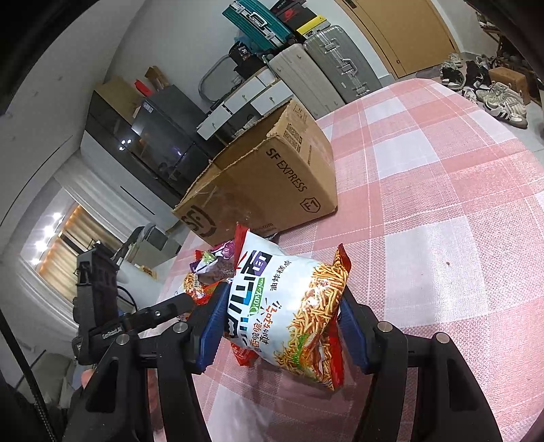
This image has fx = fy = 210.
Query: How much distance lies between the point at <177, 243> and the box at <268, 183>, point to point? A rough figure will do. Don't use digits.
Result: two thousand three hundred eleven millimetres
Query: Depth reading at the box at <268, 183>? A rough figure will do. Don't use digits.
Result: two hundred twenty-one millimetres
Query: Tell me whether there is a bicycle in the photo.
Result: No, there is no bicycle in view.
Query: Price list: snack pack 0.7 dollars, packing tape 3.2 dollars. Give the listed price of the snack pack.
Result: 0.7 dollars
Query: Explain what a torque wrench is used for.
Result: A torque wrench tightens a bolt or nut to a set amount of turning force.
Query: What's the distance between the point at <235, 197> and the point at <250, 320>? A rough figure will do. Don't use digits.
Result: one hundred seventy-six millimetres
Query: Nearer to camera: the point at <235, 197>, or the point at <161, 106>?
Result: the point at <235, 197>
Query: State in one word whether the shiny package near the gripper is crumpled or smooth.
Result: Crumpled
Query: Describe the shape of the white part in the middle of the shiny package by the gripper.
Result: Roughly round
